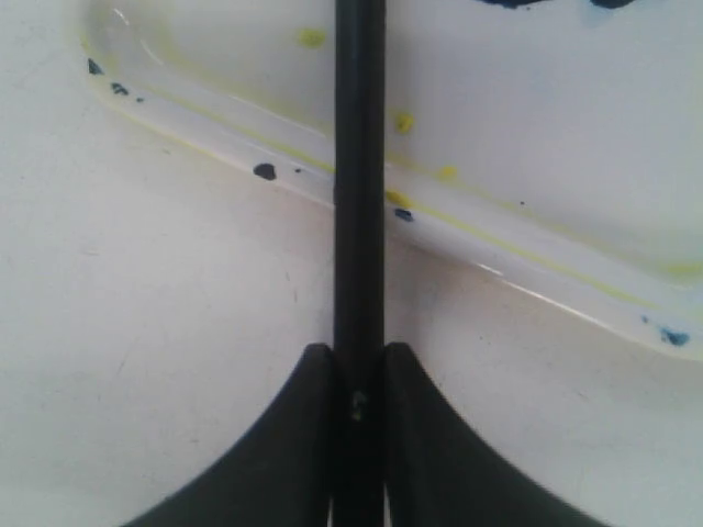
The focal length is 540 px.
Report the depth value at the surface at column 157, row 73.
About 13.8 cm from the camera.
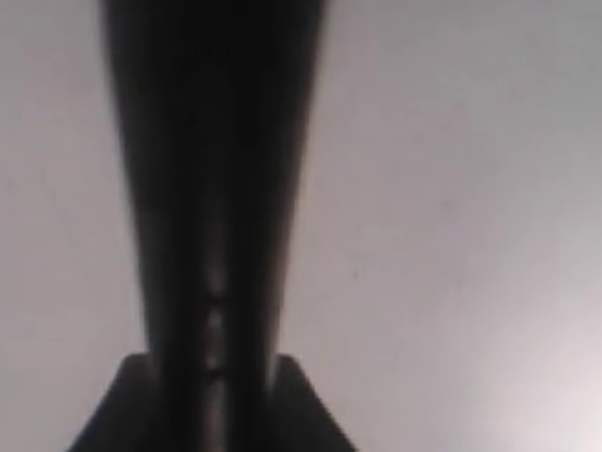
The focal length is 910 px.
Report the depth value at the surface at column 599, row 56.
About 11.8 cm from the camera.
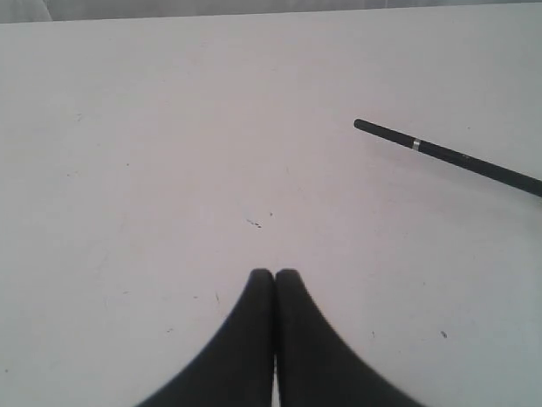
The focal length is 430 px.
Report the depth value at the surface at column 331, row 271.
About 29.1 cm from the camera.
